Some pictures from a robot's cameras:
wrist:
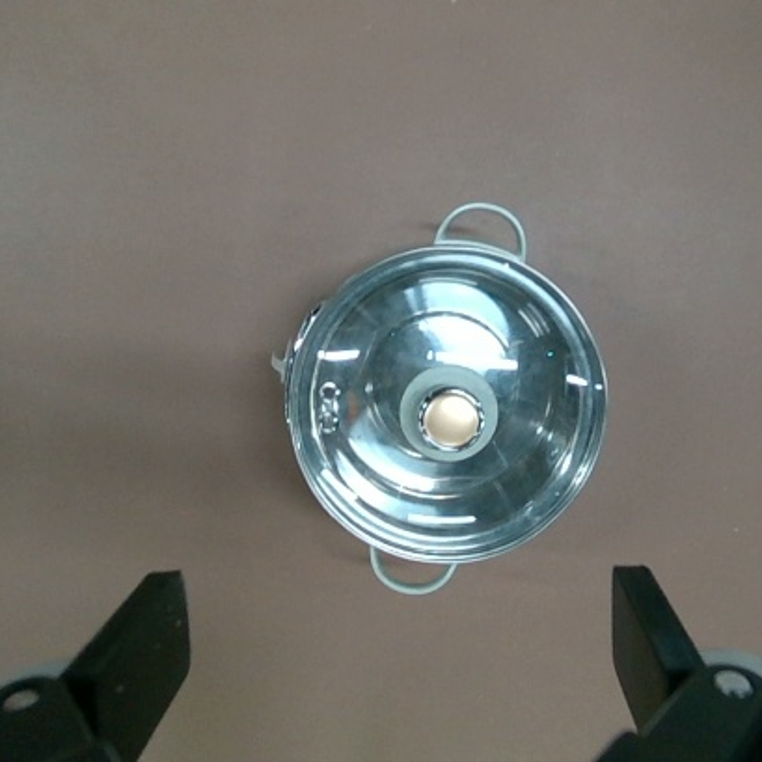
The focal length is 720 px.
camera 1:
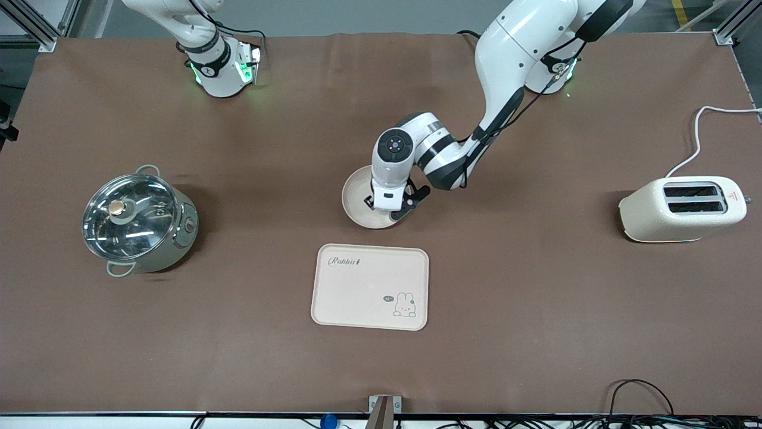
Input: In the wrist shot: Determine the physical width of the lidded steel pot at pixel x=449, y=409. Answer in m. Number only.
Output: 0.246
